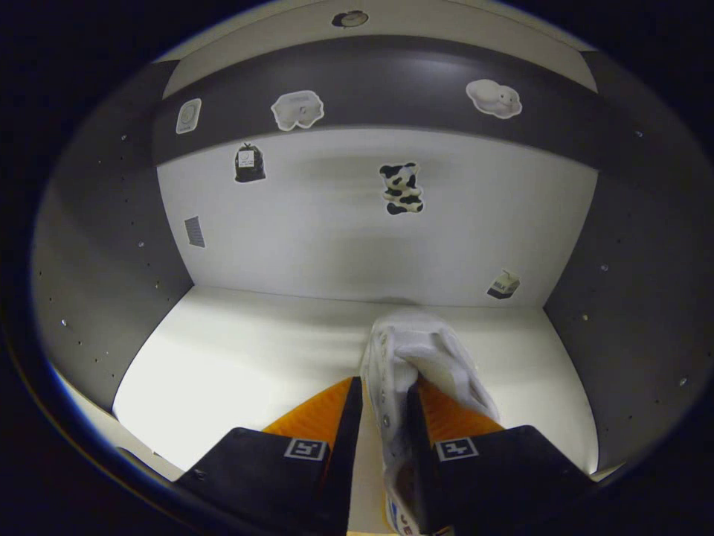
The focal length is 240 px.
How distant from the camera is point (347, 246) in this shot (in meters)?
0.22

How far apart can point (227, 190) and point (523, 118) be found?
273 mm

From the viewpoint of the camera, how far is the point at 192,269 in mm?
273

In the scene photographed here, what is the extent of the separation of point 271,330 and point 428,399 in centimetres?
17.7

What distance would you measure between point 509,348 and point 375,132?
25.2 cm

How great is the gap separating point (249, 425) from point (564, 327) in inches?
12.81

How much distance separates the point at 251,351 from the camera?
202 mm

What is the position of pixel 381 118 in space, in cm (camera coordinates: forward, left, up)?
(14.4, -1.4, 12.7)

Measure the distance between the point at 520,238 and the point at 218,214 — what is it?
304 mm

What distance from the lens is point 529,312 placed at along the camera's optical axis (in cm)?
22.8

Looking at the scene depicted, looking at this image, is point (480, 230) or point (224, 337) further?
point (224, 337)

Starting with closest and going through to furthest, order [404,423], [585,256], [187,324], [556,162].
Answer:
[404,423]
[556,162]
[585,256]
[187,324]

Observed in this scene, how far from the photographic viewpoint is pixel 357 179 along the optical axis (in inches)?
7.01

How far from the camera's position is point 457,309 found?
0.24 m

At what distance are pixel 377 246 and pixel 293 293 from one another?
0.399ft

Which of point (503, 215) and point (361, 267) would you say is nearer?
point (503, 215)

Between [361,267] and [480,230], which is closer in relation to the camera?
[480,230]

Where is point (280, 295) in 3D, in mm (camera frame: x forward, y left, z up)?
(274, 93, -37)

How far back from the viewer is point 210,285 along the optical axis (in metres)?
0.29

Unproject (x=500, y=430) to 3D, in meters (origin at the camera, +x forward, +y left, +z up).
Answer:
(0.061, -0.056, -0.076)

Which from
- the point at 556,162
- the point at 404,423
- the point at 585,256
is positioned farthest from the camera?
the point at 585,256

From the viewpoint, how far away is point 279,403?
6.10 inches

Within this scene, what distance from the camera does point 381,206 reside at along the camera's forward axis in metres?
0.19
